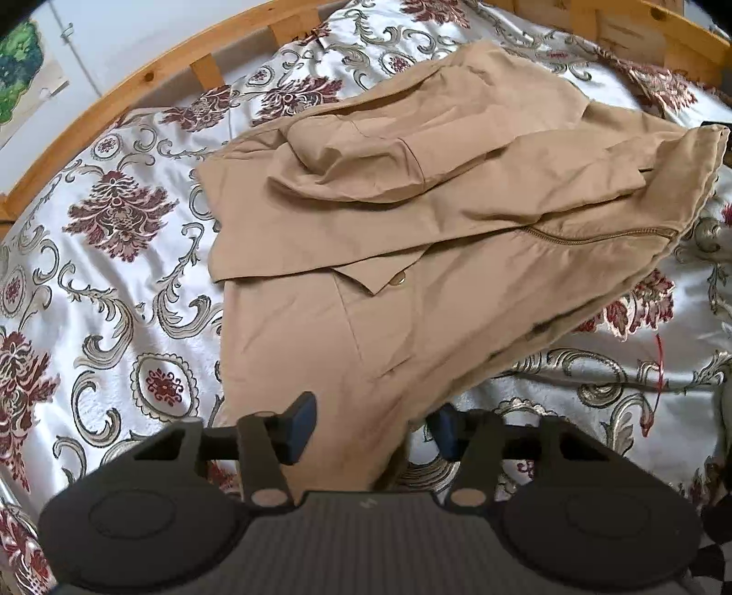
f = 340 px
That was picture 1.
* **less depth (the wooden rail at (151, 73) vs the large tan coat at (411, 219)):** the large tan coat
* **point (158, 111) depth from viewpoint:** 47.3cm
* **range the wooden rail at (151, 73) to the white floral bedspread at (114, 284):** 46.7cm
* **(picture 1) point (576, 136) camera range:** 31.2cm
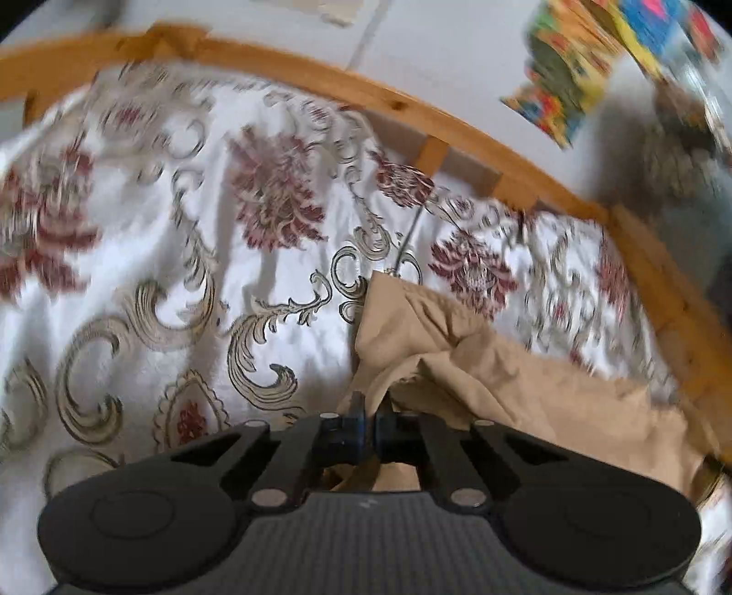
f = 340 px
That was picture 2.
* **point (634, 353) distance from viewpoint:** 54.9cm
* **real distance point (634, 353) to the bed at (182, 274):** 77.3cm
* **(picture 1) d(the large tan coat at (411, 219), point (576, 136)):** 24.8cm
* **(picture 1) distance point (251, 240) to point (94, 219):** 26.2cm
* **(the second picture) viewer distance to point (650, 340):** 54.7cm
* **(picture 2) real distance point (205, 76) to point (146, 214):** 26.4cm
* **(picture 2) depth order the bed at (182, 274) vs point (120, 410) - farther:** the bed at (182, 274)
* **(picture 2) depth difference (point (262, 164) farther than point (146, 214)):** 13.2cm
